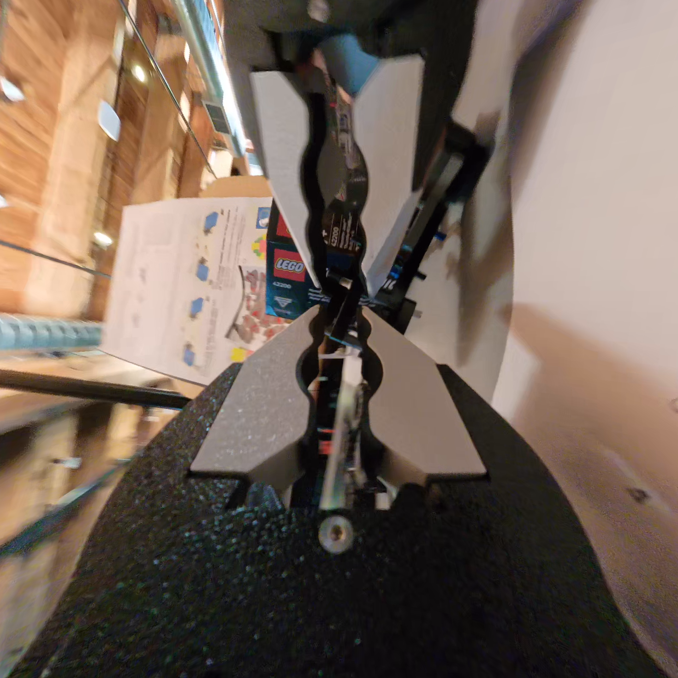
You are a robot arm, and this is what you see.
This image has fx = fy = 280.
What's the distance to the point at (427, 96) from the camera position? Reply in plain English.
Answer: The z-distance from the camera to the point at (427, 96) is 9.9 cm.
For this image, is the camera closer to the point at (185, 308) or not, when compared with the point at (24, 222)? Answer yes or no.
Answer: Yes
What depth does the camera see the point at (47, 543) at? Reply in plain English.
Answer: The distance between the camera and the point at (47, 543) comes out to 349.1 cm.
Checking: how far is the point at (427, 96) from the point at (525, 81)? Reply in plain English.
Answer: Measured point to point, the point at (427, 96) and the point at (525, 81) are 7.2 cm apart.
